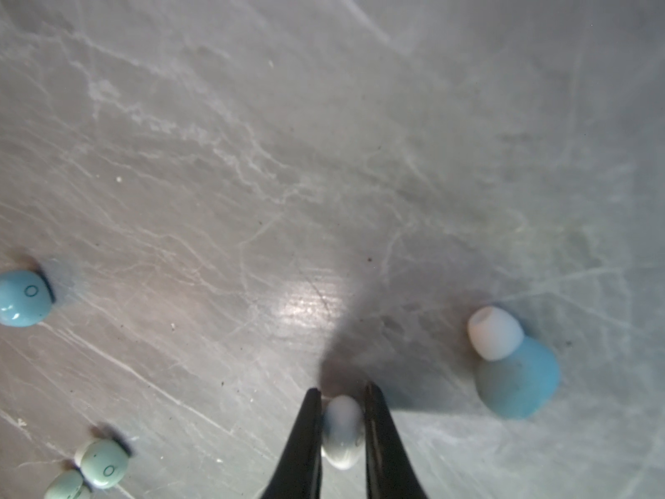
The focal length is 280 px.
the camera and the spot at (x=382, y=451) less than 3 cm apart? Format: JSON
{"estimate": false}
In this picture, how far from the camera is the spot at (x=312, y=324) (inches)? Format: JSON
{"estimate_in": 3.7}
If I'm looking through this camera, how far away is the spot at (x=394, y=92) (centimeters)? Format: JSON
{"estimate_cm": 6.3}
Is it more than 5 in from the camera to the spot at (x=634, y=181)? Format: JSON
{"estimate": false}
